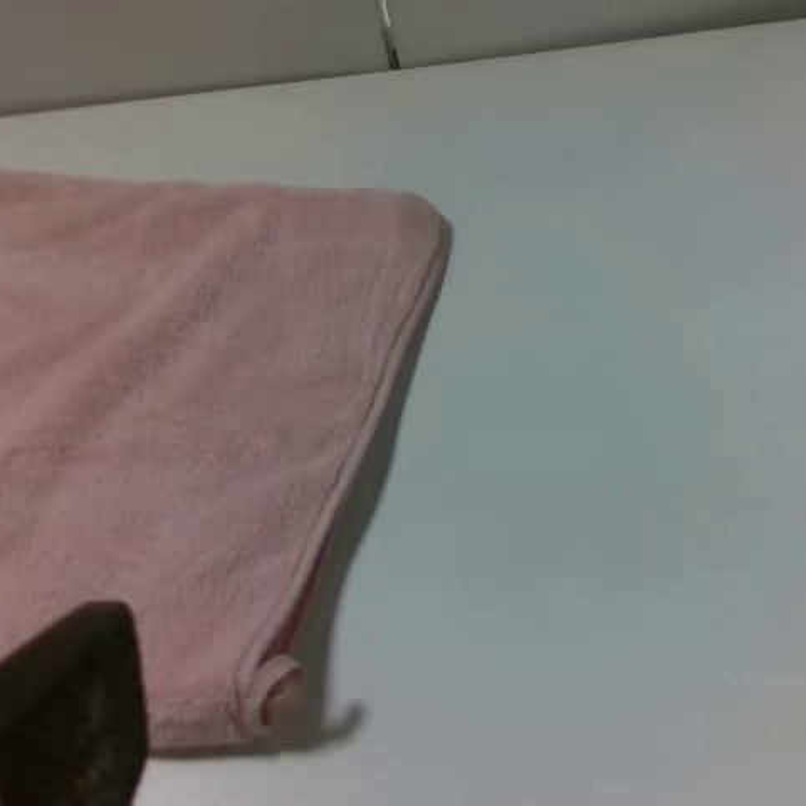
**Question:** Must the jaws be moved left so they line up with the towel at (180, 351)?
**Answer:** Yes.

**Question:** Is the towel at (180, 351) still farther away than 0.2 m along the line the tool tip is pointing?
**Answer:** Yes.

